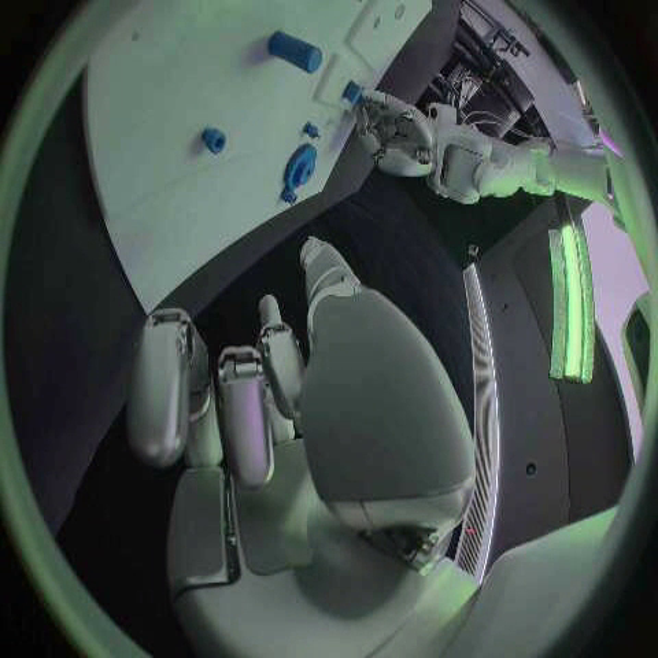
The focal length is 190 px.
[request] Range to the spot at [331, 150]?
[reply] 276 mm
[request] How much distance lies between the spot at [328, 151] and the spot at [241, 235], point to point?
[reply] 195 mm
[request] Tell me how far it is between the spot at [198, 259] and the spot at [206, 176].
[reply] 87 mm
